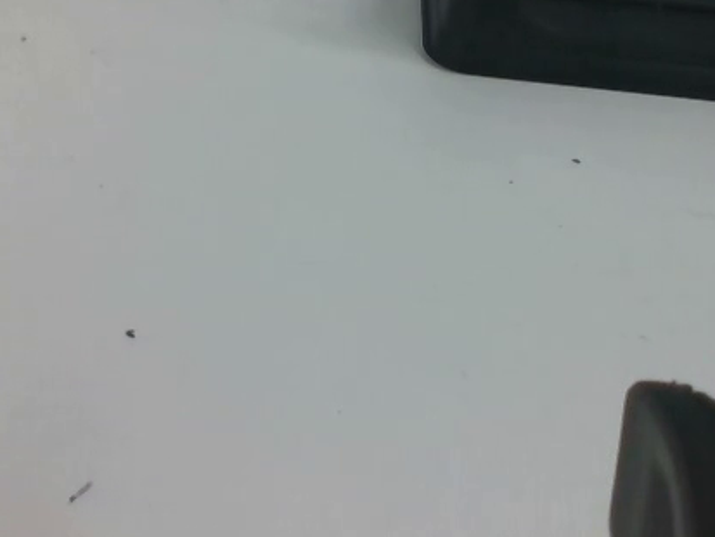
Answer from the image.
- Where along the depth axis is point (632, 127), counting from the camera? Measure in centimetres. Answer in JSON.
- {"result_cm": 37.8}
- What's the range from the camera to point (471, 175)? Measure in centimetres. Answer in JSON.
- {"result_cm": 35.5}
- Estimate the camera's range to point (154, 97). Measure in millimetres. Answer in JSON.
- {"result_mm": 374}
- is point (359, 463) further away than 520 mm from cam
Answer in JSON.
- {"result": false}
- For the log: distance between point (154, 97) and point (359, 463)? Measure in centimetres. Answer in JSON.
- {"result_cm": 16.7}
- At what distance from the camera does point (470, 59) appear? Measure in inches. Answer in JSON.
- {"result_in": 15.4}
